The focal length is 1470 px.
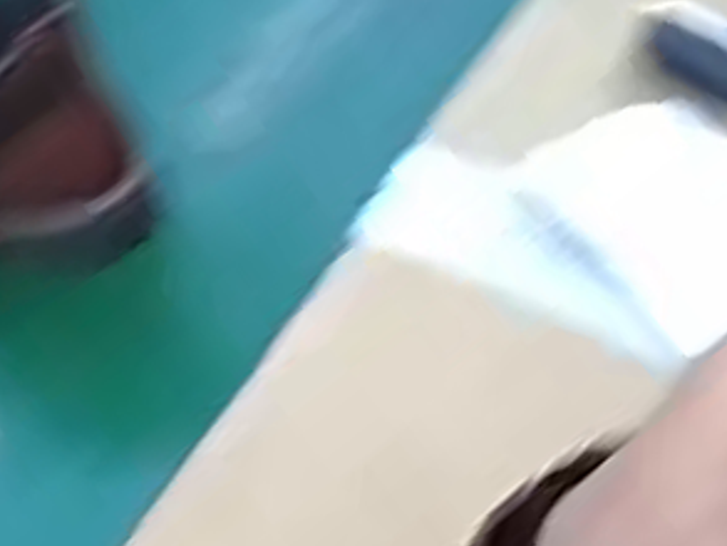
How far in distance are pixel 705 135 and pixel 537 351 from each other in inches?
5.98

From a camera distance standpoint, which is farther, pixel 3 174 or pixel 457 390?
pixel 3 174

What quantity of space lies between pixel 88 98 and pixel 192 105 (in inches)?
34.24

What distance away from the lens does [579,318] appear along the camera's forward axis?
634mm

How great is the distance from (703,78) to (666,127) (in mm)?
35

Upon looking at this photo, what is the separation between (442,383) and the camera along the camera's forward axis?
0.591 meters

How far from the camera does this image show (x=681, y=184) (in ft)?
2.161

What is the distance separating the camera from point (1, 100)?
2.087 feet

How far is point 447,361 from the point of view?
0.595 meters

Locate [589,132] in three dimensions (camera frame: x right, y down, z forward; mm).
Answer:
(106, -66, 687)

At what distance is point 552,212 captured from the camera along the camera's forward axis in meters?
0.653

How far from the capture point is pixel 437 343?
0.598 metres

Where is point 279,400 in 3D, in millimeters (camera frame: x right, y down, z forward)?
(-34, 52, 594)

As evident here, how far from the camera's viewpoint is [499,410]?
585mm

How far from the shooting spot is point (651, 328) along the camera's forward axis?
622 mm

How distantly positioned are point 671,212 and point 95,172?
26.2 cm

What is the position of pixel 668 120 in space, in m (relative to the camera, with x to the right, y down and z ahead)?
(0.142, -0.071, 0.684)

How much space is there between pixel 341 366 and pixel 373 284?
0.039 meters

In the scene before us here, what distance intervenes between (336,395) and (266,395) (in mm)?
28

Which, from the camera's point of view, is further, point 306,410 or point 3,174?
point 3,174
